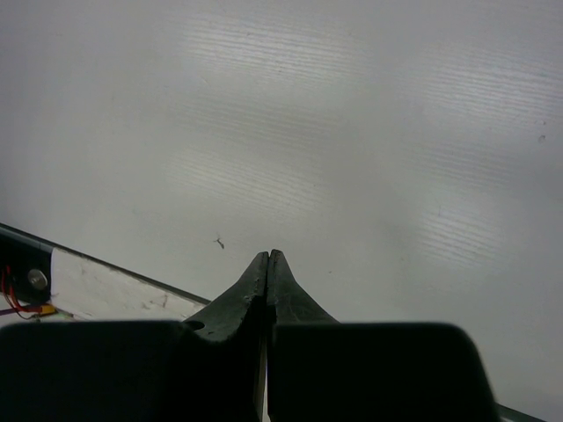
camera proximity pixel (384, 252) vs pixel (58, 259): pixel (384, 252)
pixel (106, 145) observed depth (millimeters): 366
pixel (346, 308) or pixel (367, 105) farther away: pixel (346, 308)
